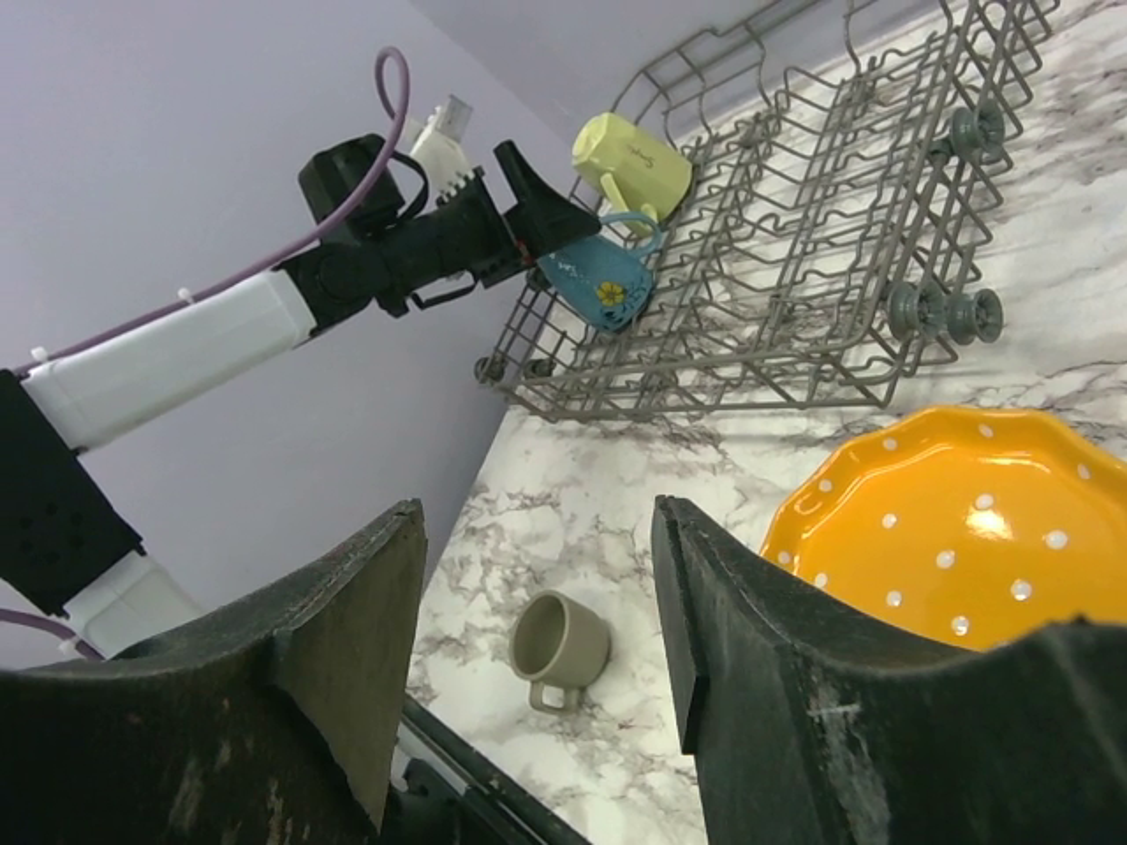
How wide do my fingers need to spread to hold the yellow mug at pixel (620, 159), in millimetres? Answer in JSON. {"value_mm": 80}
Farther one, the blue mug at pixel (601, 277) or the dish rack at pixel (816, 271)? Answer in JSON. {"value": "blue mug"}
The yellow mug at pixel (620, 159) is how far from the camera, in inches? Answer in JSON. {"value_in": 28}
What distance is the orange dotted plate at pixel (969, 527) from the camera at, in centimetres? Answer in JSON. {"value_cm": 32}
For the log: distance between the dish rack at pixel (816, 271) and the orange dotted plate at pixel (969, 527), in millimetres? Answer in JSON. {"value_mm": 269}
